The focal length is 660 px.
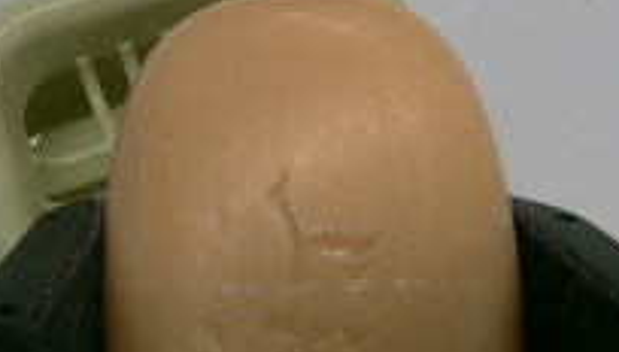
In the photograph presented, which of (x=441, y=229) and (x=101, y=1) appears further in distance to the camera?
(x=101, y=1)

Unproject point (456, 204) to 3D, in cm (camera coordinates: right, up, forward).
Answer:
(1.7, -0.4, 8.1)

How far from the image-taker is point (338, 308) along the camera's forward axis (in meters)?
0.074

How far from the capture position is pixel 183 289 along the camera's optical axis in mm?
75

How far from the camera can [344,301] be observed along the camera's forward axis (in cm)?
7.4

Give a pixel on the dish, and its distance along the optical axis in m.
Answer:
(1, 89), 0.113 m

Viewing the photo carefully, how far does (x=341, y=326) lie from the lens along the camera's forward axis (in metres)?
0.074

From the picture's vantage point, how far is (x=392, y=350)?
0.075 m

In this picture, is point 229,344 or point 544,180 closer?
point 229,344

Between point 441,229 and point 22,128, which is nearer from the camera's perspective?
point 441,229

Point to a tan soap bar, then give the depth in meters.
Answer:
[314, 298], 0.074 meters

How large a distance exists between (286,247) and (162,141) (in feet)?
0.068

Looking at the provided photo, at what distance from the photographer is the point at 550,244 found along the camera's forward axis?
8.5 centimetres

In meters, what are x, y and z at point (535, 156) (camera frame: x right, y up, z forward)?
(0.051, 0.004, 0.159)

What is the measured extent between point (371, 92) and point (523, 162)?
86 millimetres

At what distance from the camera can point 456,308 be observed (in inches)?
3.09

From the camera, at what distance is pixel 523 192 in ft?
0.509

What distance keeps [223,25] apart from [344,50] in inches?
0.66
